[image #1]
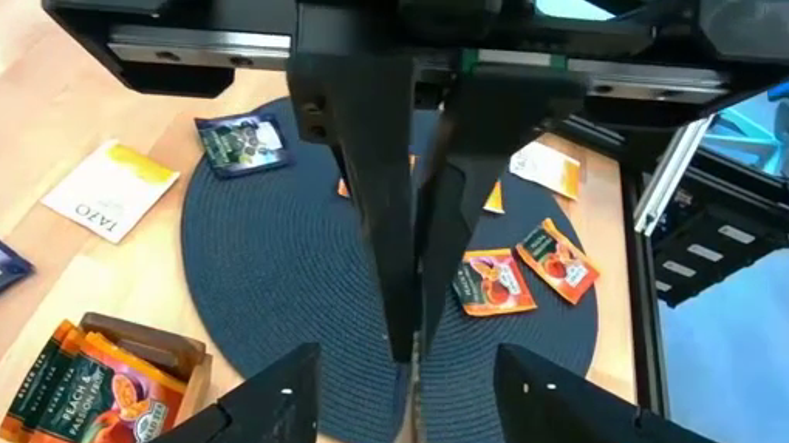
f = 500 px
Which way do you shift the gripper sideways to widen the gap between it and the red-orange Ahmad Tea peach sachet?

Left

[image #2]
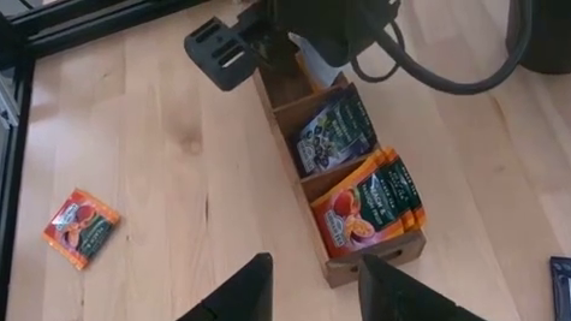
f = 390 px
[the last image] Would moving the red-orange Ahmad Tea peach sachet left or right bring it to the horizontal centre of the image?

Right

